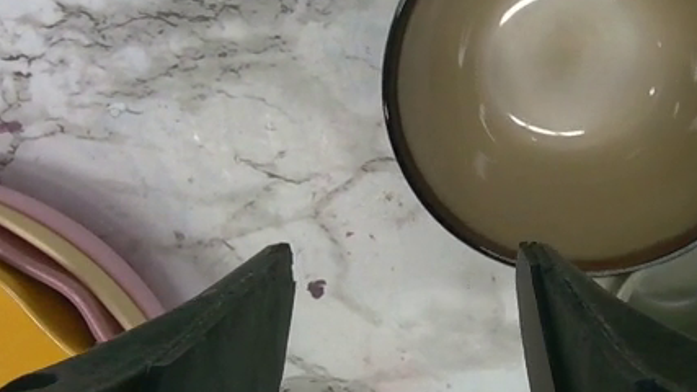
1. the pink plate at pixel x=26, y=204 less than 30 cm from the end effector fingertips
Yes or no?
Yes
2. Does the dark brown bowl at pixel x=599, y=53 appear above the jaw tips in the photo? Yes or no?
Yes
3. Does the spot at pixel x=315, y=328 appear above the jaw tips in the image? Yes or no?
No
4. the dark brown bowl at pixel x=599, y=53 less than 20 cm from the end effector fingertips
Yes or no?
Yes
